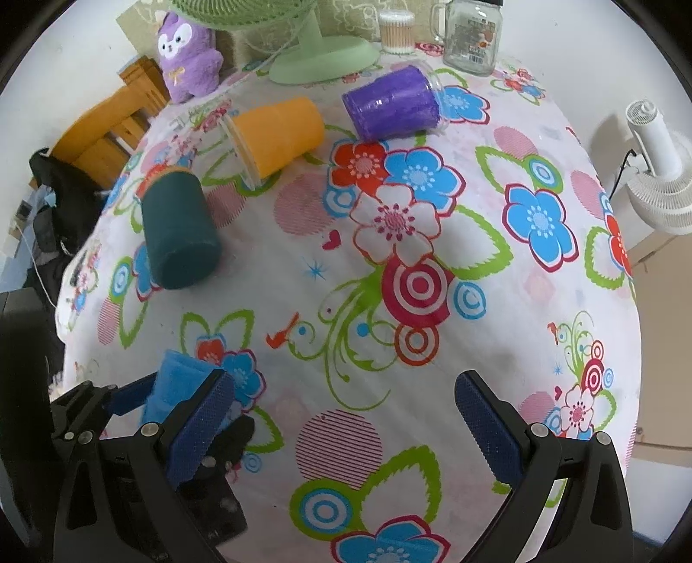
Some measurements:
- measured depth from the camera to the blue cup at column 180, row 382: 0.137 metres
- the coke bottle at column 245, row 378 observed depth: not visible
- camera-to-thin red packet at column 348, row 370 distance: can't see any thin red packet
